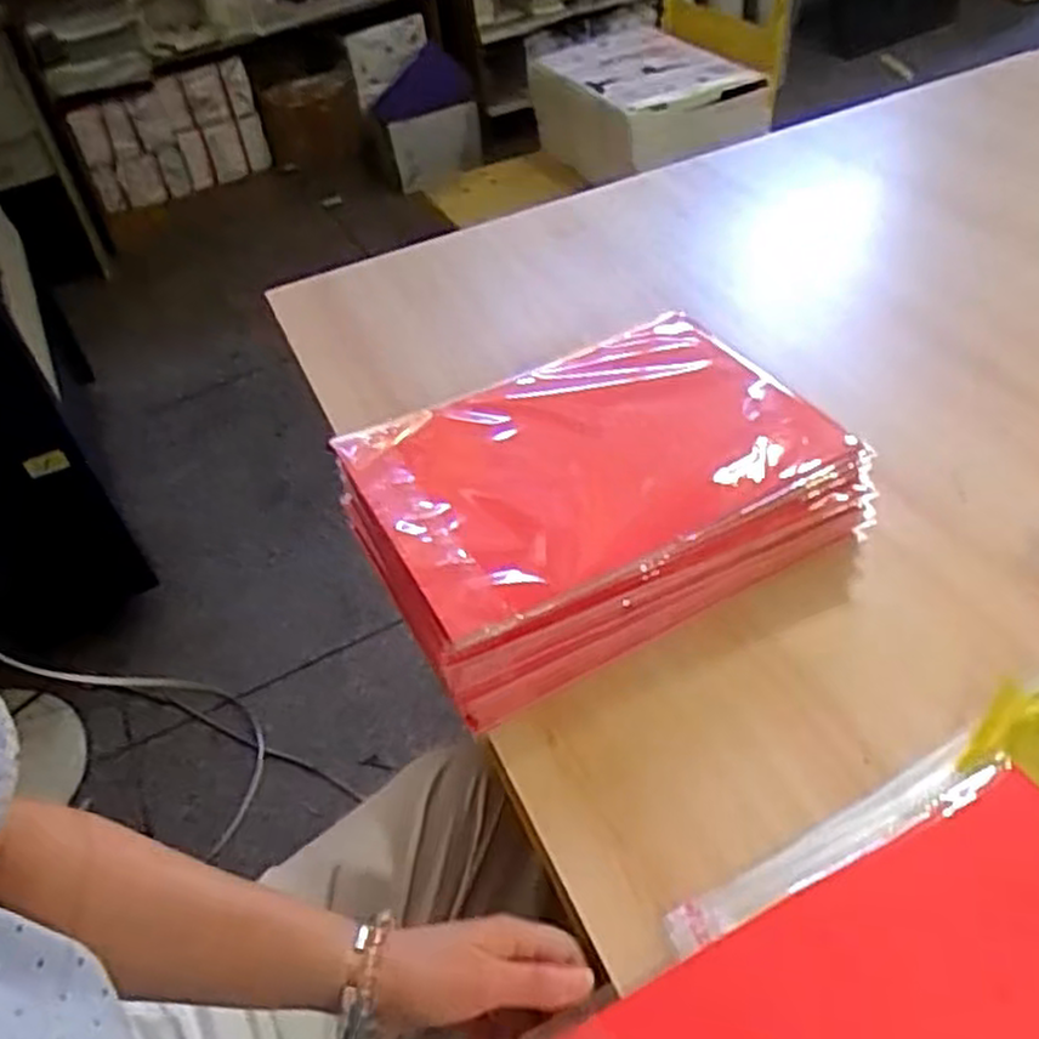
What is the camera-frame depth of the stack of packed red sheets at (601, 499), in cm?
62.5
